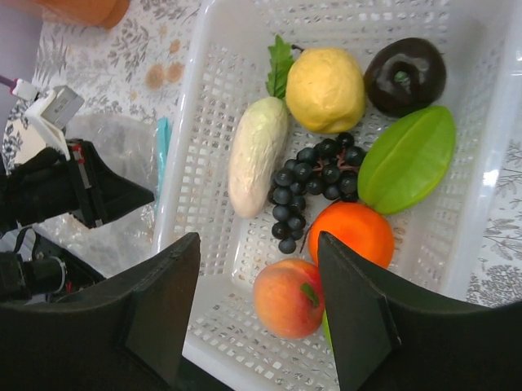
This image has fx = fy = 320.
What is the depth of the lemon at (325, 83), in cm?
27.1
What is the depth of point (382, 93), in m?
0.261
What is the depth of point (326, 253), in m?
0.129
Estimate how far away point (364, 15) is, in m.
0.263
